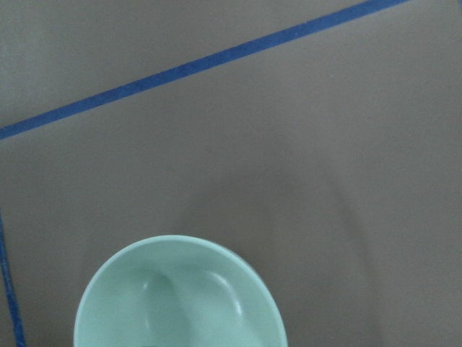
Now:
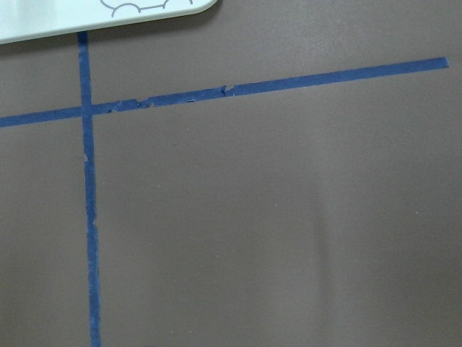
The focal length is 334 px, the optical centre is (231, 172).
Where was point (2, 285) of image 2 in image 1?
[393, 221]
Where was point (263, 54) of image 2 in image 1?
out of view
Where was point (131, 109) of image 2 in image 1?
out of view
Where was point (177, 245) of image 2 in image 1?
out of view
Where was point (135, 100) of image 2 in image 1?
out of view
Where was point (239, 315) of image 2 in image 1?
out of view
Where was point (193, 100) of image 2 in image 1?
out of view
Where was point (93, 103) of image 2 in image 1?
out of view
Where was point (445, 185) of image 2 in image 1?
out of view
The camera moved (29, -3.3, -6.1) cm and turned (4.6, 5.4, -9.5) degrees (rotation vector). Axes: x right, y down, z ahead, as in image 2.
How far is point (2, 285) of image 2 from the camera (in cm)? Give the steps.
Match in image 1: (393, 221)
Lens distortion: small
Corrected for the turn = (393, 221) rotated by (-4.6, -5.4, 9.5) degrees = (346, 269)
Disparity in x = 346 - 2 = 344 px
Pixels from centre = 346 - 231 = 115 px
Depth = (focal length * move right - pixels from centre * move ahead) / disparity = (334 * 29 - 115 * (-6.1)) / 344 = (9686 - (-701.5)) / 344 = 10387.5 / 344 = 30.2 cm
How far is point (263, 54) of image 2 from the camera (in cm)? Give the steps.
Match in image 1: out of view, so can't triangulate
Estimated depth ≈ 30.4 cm
